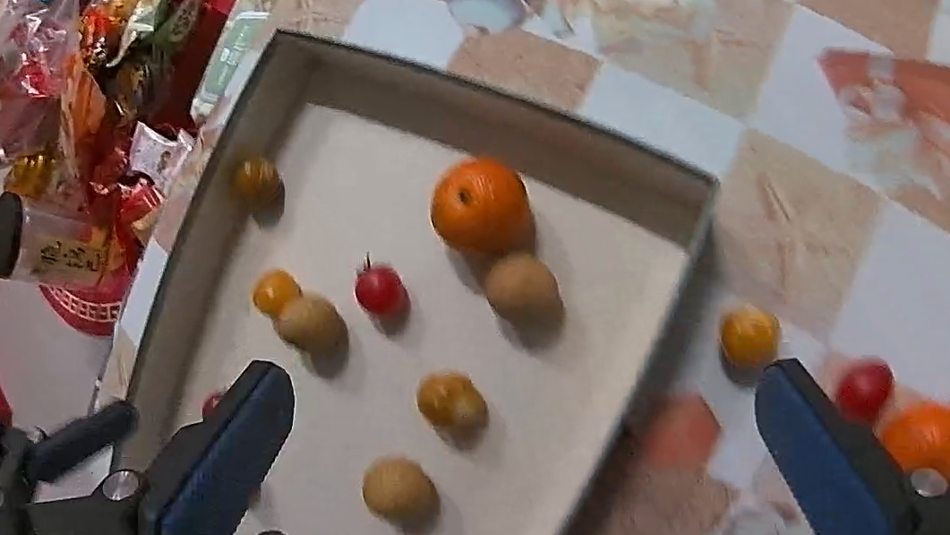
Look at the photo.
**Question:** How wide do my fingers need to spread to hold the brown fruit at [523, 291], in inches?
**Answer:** ~1.0 inches

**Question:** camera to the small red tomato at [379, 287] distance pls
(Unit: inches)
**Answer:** ~8.2 inches

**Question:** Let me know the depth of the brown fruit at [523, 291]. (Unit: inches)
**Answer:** ~7.5 inches

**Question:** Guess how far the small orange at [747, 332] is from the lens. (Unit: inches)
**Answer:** ~6.8 inches

